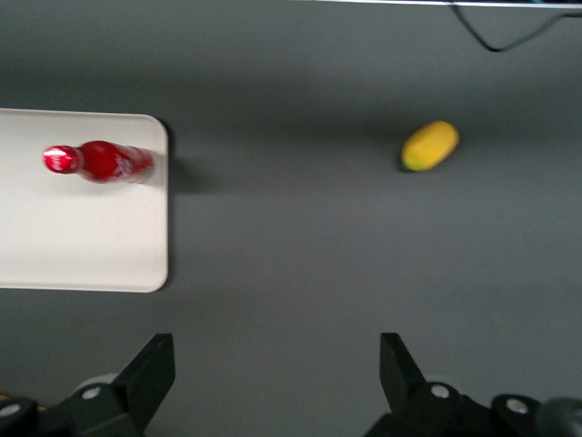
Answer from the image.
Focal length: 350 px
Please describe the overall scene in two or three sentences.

The photo shows a plain grey surface with a white tray at the left, and a red bottle lies on the tray. A small, rounded yellow object rests on the surface at the upper right, and a dark cable is visible near the top edge. Black gripper parts appear along the bottom of the view.

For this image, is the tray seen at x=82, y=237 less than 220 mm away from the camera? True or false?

False

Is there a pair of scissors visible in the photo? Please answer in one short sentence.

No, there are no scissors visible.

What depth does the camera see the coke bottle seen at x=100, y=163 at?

It's about 396 mm away.

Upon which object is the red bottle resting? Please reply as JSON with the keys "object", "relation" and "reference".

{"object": "red bottle", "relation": "on", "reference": "white tray"}

